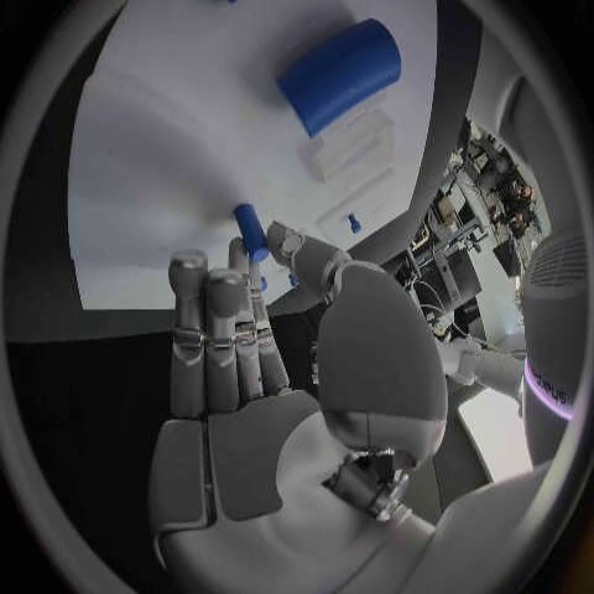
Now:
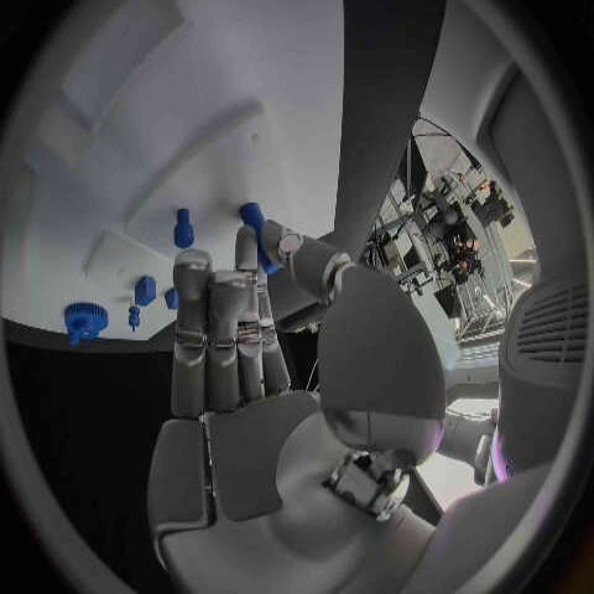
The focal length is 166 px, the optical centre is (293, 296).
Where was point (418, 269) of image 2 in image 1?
[474, 224]
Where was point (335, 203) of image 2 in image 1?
[411, 196]
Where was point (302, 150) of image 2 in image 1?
[401, 179]
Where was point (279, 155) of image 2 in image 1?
[392, 184]
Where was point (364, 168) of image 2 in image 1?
[427, 175]
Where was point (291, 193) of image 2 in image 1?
[392, 198]
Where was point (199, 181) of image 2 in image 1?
[362, 201]
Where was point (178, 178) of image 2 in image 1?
[355, 201]
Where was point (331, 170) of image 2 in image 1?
[412, 183]
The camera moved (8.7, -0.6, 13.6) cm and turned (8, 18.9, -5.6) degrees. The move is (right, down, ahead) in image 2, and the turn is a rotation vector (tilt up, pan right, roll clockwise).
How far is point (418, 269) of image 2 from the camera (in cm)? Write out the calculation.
Match in image 1: (474, 224)
Lens distortion: too large to triangulate
Depth by eye ≈ 102.3 cm
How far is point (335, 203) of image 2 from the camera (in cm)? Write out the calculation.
Match in image 1: (411, 196)
Lens distortion: too large to triangulate
Depth by eye ≈ 17.1 cm
